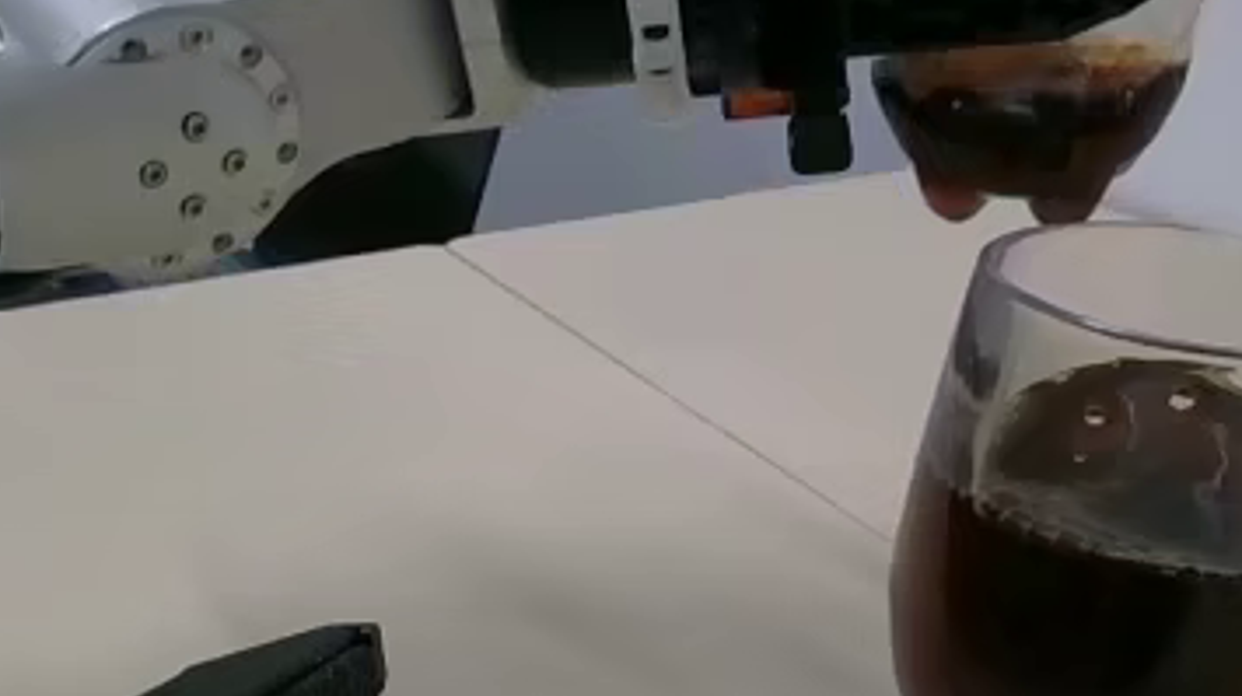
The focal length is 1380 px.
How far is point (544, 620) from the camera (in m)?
0.435
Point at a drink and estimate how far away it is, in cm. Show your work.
Location: (1047, 124)
Opposite edges: (893, 131), (1156, 131)
Apparent span = 1156 - 893 = 263 px
True span ≈ 5.6 cm
Depth = focal length × true span / apparent span = 1380 × 5.6 / 263 = 29.4 cm
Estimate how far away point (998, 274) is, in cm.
21.0
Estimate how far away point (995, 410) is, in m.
0.199
